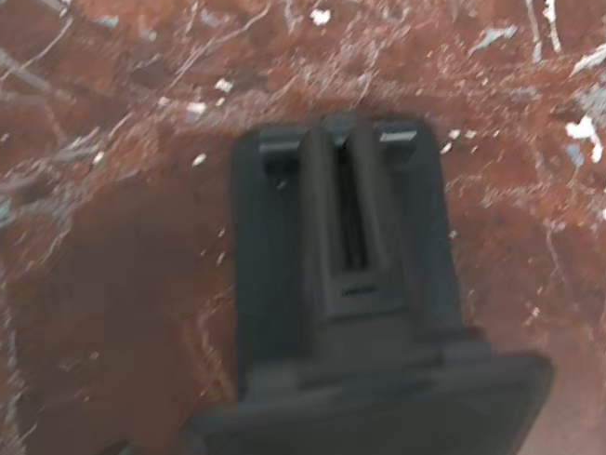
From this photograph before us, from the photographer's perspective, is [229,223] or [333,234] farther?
[229,223]

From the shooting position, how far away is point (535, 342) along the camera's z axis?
211 mm

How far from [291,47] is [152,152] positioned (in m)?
0.057

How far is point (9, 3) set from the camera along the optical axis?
235mm

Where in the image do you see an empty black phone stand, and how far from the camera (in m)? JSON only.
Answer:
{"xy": [341, 341], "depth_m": 0.139}

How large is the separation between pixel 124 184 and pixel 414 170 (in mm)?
94

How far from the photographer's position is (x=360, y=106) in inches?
8.87

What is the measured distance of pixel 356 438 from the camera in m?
0.132

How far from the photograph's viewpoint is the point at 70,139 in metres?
0.227

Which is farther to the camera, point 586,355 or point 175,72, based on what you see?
point 175,72

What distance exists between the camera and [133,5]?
234mm

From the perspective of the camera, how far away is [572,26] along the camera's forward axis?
227mm

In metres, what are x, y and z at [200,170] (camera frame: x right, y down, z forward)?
(-0.032, -0.019, 0.224)

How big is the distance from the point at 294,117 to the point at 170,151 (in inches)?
1.63

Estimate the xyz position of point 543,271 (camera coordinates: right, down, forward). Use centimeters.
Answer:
(8.5, 1.5, 21.4)

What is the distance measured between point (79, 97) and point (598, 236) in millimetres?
185

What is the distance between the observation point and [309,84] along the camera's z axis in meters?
0.227
